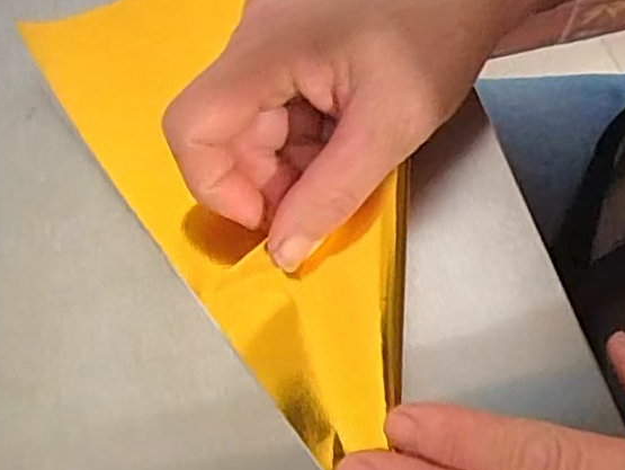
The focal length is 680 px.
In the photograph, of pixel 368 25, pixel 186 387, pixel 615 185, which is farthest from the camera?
pixel 615 185

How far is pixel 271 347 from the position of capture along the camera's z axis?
0.234 meters

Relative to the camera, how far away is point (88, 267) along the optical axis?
0.251 meters

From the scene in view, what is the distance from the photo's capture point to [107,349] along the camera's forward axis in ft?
0.782

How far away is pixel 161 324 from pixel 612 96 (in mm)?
345

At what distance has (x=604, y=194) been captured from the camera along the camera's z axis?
0.405m

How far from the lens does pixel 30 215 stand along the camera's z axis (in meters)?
0.261

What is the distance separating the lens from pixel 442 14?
0.215 m

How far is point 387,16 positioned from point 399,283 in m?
0.088

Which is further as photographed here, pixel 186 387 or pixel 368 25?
pixel 186 387

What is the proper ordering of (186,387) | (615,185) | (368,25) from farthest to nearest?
1. (615,185)
2. (186,387)
3. (368,25)

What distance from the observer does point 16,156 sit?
0.274 m

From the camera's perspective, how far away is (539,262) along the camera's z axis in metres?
0.248

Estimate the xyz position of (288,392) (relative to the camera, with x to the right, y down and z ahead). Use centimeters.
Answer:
(-0.8, 5.3, 22.9)

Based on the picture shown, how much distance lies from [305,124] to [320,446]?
0.374 ft

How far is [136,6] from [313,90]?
0.123m

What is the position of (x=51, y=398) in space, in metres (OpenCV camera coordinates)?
(-0.090, 0.056, 0.230)

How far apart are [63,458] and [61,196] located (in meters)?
0.099

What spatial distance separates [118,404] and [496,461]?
0.124 m

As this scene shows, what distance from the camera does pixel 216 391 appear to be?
0.757 feet

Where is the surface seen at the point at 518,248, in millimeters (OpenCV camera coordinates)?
(75, 5, 250)

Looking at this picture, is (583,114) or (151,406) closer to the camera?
(151,406)

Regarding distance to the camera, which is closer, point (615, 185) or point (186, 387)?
point (186, 387)
